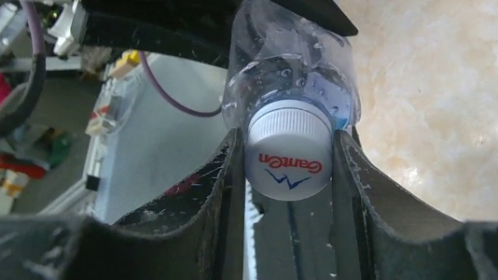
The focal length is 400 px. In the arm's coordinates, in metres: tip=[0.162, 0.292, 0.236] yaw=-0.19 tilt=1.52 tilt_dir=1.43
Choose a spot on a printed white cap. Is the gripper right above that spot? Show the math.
Printed white cap: at (286, 154)
Spot straight below the gripper: (293, 139)
Offset right in the image: about 0.007 m
Offset up in the image: about -0.013 m
Image right, in the arm's axes = (cos(yaw), sin(yaw)) = (cos(-0.19), sin(-0.19)) = (0.982, -0.189)
Image up, in the arm's axes = (-sin(yaw), cos(yaw)) = (0.189, 0.982)
Move = offset right * image right + offset up * image up = 0.007 * (0.982, -0.189) + (-0.013) * (0.189, 0.982) = (0.004, -0.014) m
Goal = tip + move = (0.162, 0.292) + (0.004, -0.014) = (0.166, 0.278) m
Length of the move = sqrt(0.004^2 + (-0.014)^2) = 0.015 m
Lined up (within 0.02 m)? 0.015 < 0.02, so yes
